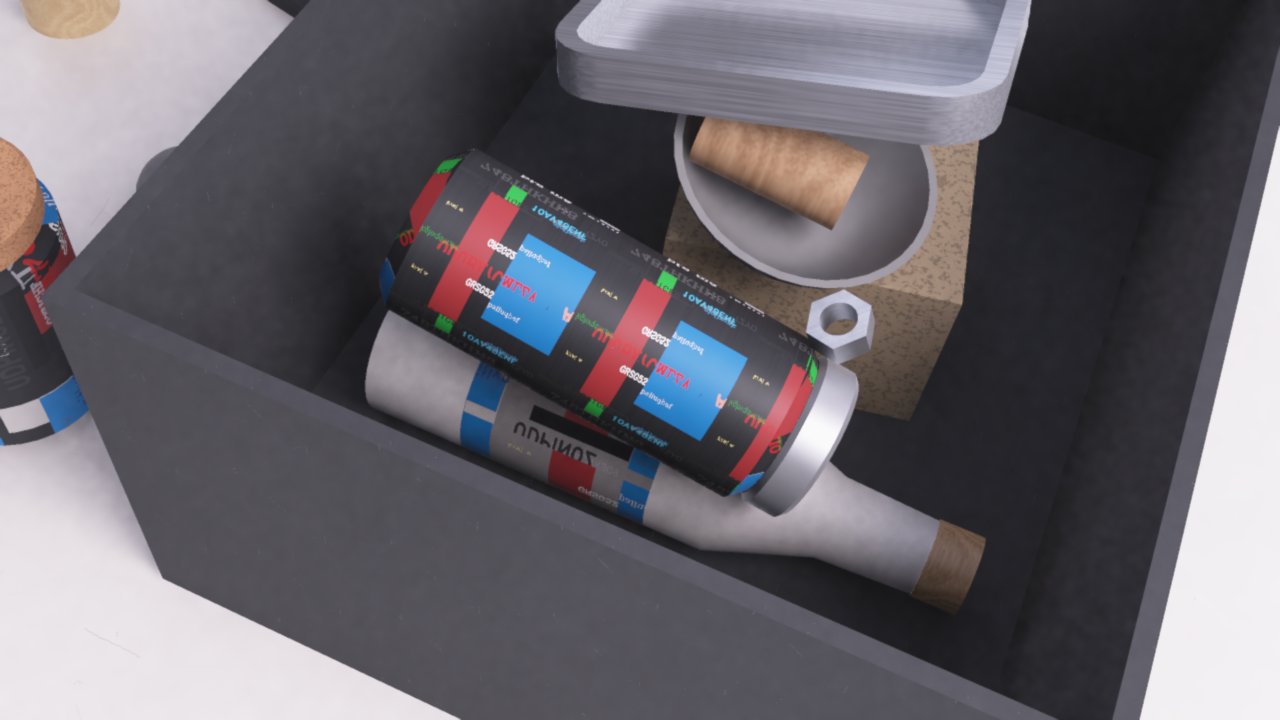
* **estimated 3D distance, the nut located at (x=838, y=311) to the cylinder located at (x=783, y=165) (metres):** 0.060
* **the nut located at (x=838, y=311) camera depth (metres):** 0.451
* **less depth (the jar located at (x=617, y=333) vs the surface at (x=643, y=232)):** jar located at (x=617, y=333)
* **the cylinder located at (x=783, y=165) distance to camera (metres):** 0.479
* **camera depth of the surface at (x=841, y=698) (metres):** 0.354
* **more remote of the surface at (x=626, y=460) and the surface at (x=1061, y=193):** surface at (x=1061, y=193)
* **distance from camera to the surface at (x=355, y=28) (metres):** 0.472
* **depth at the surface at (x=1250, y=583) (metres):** 0.551
